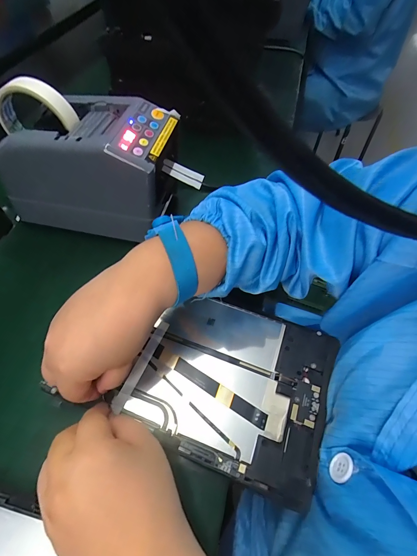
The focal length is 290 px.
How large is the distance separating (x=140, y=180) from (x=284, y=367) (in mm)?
238

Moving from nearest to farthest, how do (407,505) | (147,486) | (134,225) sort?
1. (407,505)
2. (147,486)
3. (134,225)

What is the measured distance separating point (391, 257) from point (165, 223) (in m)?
0.171

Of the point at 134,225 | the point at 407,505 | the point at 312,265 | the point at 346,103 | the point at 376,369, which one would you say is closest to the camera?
the point at 407,505

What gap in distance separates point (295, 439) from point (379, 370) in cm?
9.3

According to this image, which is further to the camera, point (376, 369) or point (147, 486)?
point (376, 369)

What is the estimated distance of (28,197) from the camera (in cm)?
34.9

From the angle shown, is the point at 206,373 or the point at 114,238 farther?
the point at 114,238

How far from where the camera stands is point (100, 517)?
0.164 metres

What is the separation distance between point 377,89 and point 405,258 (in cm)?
141.3

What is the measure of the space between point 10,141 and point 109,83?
1.000 ft

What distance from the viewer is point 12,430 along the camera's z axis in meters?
0.256

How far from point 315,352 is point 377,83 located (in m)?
1.402

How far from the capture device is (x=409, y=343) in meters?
0.196

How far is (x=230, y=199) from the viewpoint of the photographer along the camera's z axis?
0.247m

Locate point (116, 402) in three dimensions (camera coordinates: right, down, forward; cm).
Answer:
(-8.1, 11.0, 25.4)

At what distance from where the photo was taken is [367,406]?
0.197 metres

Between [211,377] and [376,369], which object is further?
[211,377]

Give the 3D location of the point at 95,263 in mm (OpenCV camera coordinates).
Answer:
(-144, -19, 368)

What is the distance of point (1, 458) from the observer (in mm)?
239

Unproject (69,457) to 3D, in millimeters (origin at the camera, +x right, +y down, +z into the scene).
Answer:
(-86, 112, 179)

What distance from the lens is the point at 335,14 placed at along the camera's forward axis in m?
1.188

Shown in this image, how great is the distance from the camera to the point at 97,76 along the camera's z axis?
0.536 meters
